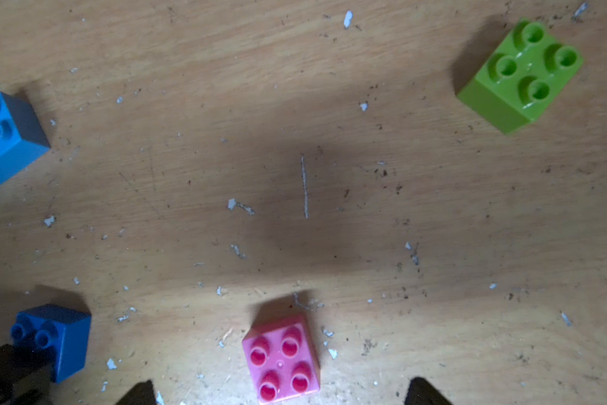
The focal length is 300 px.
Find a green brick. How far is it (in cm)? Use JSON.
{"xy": [520, 75], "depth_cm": 12.9}
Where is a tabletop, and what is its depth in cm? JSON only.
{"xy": [347, 240], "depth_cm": 15.8}
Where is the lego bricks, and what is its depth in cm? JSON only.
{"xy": [280, 360], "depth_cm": 14.2}
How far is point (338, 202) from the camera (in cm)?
15.9
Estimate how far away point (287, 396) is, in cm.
14.2
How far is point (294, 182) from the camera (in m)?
0.16
